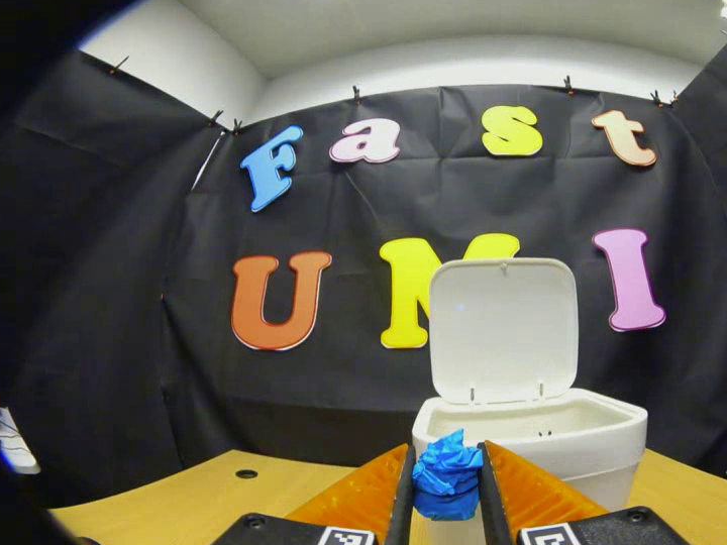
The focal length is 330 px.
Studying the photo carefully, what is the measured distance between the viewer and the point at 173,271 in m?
0.858

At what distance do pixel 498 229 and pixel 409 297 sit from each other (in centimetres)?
29.0

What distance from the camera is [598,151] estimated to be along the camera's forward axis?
0.709 metres

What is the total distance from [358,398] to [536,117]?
1.037 m

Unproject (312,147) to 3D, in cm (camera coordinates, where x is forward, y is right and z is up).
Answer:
(95.8, -18.3, 44.8)

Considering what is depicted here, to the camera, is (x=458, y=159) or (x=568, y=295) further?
(x=458, y=159)

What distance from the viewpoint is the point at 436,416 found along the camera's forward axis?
1.006 ft

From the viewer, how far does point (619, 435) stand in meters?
0.138

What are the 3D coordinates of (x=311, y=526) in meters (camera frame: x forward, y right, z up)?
(0.063, -0.021, -0.078)

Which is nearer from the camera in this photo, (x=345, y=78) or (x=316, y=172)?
(x=316, y=172)

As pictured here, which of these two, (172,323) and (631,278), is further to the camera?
(172,323)

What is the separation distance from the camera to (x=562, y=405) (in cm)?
28.4

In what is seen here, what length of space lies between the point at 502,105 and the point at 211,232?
1005mm

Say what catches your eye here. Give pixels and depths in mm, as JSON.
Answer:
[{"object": "crumpled paper", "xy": [446, 474], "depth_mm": 106}]

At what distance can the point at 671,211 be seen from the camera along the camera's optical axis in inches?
22.36

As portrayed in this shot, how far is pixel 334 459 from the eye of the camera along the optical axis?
636 mm

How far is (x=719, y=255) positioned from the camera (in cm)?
45.4

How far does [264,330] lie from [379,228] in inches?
16.12
